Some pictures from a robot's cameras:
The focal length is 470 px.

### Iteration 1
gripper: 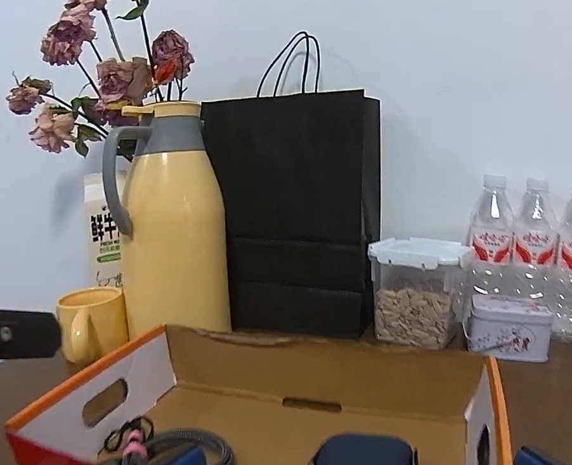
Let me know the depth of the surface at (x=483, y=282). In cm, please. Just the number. 59.2
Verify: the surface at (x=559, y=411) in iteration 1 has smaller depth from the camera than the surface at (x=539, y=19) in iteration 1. Yep.
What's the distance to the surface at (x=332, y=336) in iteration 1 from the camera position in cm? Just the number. 61.8

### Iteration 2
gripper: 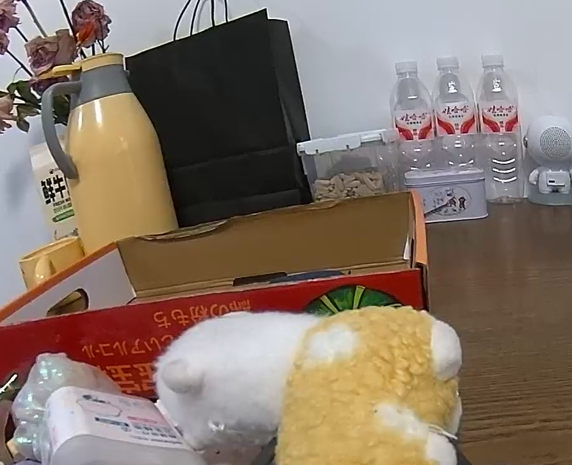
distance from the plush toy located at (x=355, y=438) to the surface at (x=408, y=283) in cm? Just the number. 12.3
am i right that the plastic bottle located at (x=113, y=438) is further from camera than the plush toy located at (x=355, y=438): Yep.
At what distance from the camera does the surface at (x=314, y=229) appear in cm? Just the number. 45.1
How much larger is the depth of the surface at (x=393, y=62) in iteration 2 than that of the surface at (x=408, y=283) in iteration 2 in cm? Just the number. 46.3
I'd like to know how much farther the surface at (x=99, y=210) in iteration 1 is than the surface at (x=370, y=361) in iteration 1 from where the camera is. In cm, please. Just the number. 26.4
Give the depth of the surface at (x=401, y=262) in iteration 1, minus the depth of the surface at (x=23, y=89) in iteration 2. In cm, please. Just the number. -15.8
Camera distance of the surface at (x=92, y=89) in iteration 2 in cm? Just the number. 56.8
